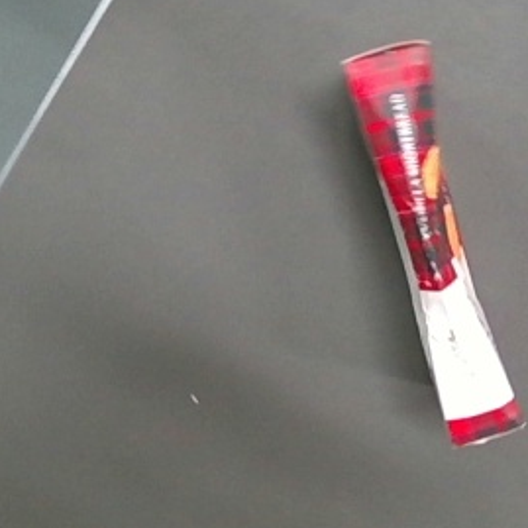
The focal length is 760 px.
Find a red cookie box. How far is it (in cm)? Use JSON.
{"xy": [432, 240], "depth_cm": 38.3}
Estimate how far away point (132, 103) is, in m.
0.472
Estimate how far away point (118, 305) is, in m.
0.500
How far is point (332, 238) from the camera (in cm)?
49.1
